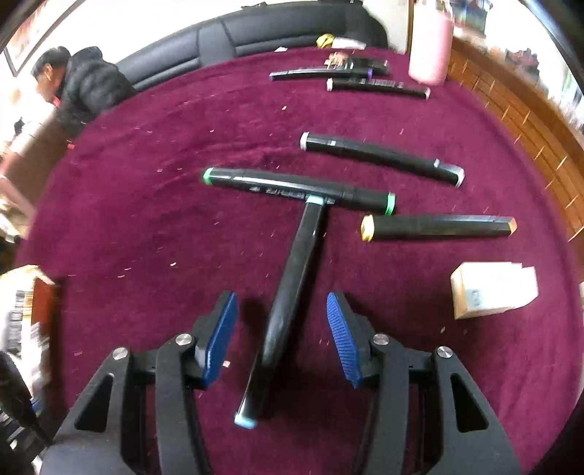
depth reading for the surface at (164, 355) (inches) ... 2.5
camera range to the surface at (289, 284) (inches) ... 4.8
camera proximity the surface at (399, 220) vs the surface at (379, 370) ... surface at (379, 370)
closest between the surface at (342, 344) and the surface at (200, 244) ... surface at (342, 344)
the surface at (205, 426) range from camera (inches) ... 3.7
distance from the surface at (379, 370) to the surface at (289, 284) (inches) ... 2.7
